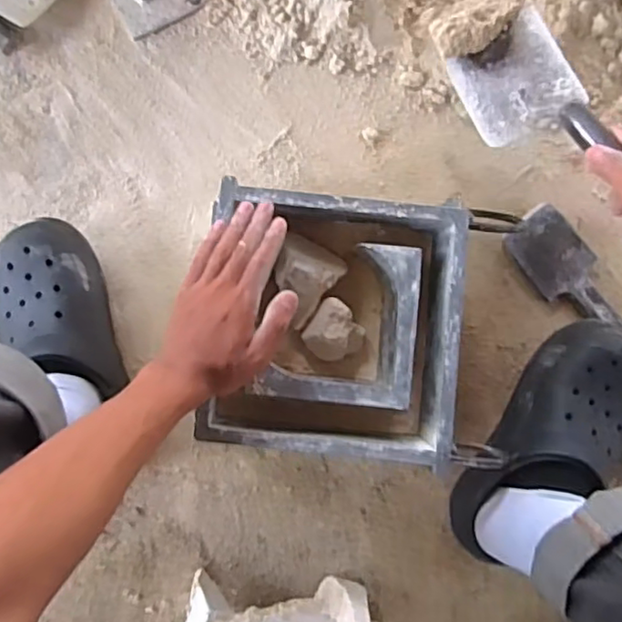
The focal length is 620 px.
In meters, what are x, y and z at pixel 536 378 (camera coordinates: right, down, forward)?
(0.233, 0.068, 0.663)

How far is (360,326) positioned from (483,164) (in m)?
0.254

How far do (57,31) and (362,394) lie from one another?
548mm

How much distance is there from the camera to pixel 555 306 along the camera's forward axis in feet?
2.334

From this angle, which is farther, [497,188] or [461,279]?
[497,188]

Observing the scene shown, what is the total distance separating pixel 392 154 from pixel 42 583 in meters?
0.550

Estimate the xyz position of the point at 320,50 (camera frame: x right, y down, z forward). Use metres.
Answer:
(0.010, -0.302, 0.700)

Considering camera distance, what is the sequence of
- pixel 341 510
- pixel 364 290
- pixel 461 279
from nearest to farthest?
pixel 461 279 < pixel 364 290 < pixel 341 510

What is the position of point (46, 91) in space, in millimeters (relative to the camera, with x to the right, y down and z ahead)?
(-310, -258, 697)

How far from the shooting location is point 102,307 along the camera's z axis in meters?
0.645

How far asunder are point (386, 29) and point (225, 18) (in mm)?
187

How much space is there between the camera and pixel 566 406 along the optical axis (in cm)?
63.2

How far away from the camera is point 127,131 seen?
0.697 meters

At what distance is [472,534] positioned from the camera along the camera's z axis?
65.5 cm

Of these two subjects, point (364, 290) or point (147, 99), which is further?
point (147, 99)

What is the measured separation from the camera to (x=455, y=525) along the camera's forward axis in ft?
2.219

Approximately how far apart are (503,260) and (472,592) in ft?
1.203

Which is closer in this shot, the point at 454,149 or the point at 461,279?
the point at 461,279

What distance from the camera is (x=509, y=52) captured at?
0.593 metres

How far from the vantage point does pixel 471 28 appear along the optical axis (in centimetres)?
57.4

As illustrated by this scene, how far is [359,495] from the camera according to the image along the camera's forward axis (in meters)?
0.695

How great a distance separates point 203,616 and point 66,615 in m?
0.177

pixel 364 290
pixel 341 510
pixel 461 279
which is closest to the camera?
pixel 461 279
